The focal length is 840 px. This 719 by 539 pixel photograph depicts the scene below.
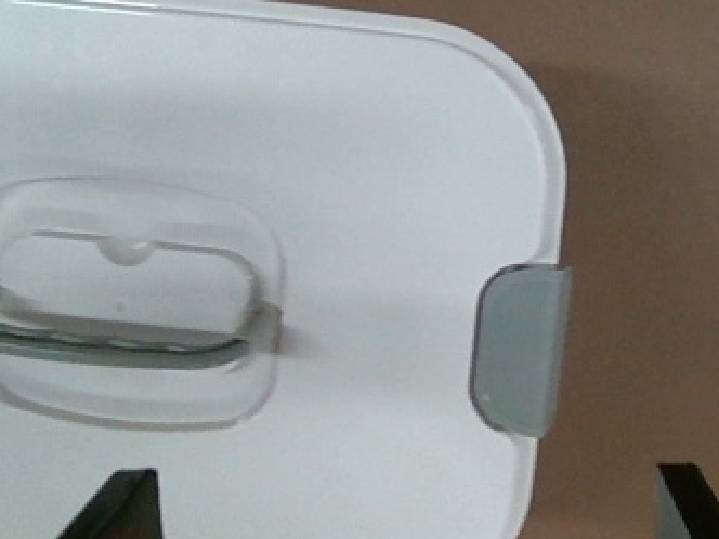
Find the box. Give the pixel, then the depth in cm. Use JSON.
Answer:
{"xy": [154, 286], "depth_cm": 33.8}

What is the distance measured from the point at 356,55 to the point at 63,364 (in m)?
0.168

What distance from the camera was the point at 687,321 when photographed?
459 millimetres

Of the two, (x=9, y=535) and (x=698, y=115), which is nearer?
(x=9, y=535)

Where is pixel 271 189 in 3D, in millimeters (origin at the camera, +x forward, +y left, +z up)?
(322, 32, 31)

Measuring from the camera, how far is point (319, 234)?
323 mm

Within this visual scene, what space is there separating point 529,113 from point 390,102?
51 mm

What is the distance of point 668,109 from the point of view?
1.431 feet

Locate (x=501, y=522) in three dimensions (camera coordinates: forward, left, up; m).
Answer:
(0.335, -0.056, -0.098)

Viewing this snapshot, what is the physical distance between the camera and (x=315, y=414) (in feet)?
1.110

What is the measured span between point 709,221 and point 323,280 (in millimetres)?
240

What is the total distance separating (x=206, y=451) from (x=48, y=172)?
0.125 m

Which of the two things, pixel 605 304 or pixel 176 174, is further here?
pixel 605 304

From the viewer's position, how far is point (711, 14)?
0.422 metres

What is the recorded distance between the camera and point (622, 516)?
0.488 meters

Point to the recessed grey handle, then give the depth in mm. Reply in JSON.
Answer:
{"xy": [109, 349], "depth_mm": 329}

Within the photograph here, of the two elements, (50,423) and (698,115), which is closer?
(50,423)

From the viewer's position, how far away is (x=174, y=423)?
348mm

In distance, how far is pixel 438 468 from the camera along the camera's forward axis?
0.334 meters
